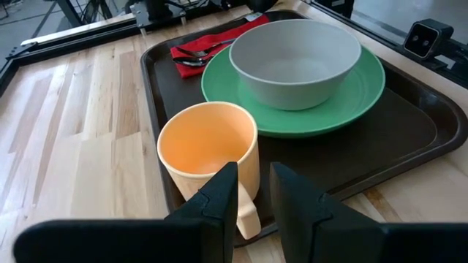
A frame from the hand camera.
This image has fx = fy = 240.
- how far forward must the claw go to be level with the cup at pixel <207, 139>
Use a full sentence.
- Counting only the direction the gripper points, the cup at pixel <207, 139> is ahead of the jaw tips by 14.0 centimeters.
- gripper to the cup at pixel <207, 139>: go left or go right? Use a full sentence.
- Compared with the jaws, the cup at pixel <207, 139> is off to the left.
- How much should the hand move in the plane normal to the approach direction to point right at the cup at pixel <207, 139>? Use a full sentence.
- Aligning the claw with the cup at pixel <207, 139> in the gripper frame takes 4.1 centimeters left and 3.7 centimeters down.
